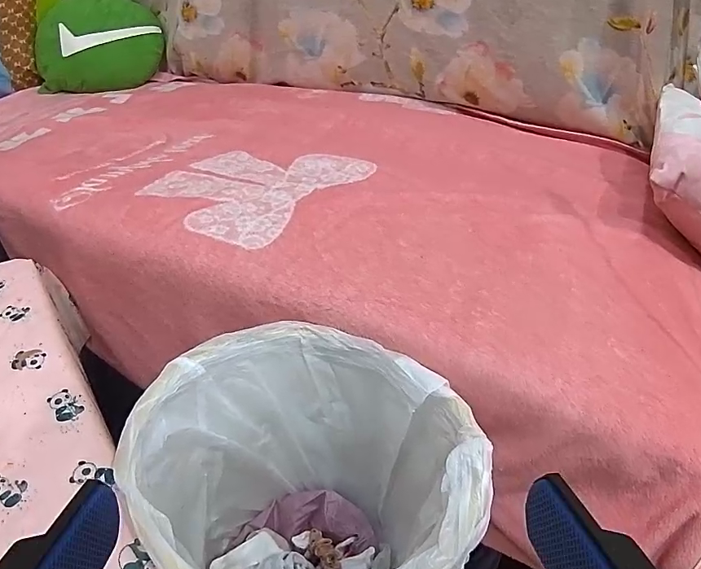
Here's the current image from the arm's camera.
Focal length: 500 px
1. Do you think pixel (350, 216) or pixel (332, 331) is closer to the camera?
pixel (332, 331)
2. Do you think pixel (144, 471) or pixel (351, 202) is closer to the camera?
pixel (144, 471)
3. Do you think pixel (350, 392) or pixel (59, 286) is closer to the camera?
pixel (350, 392)
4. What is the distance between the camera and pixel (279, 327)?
41.0 cm
